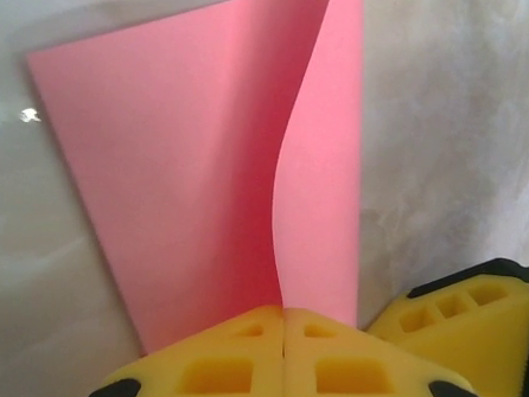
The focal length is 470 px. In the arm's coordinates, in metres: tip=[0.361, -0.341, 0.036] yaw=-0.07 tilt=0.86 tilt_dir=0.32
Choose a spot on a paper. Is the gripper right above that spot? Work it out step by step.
Paper: pixel (205, 123)
Where the gripper would land: (242, 310)
Error right in the picture ~ -0.007 m
Error up in the picture ~ 0.041 m
Picture right, in the arm's axes = (cos(yaw), sin(yaw)) = (cos(-0.07), sin(-0.07)) = (0.998, -0.070)
Picture up, in the arm's axes = (-sin(yaw), cos(yaw)) = (0.070, 0.998)
Move = error right * picture right + error up * picture up = -0.007 * (0.998, -0.070) + 0.041 * (0.070, 0.998) = (-0.004, 0.041) m
Goal = tip + move = (0.361, -0.341) + (-0.004, 0.041) = (0.357, -0.300) m
Length of the move = sqrt((-0.004)**2 + 0.041**2) = 0.041 m
Lined up (within 0.02 m)? 0.041 >= 0.02, so no
